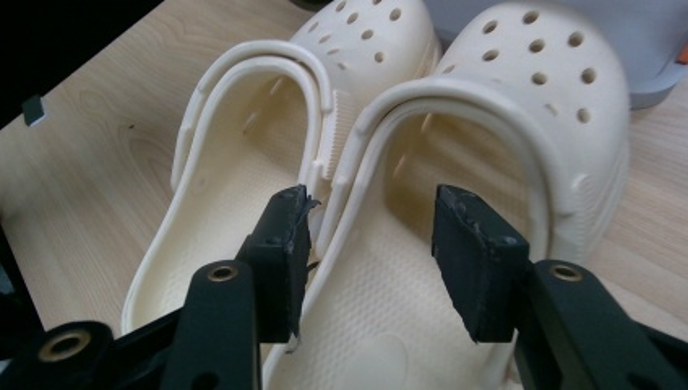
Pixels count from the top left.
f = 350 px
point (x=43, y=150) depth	34.1 centimetres
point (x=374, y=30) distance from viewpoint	20.1 centimetres
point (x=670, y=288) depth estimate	15.9 centimetres
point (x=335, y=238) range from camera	14.5 centimetres
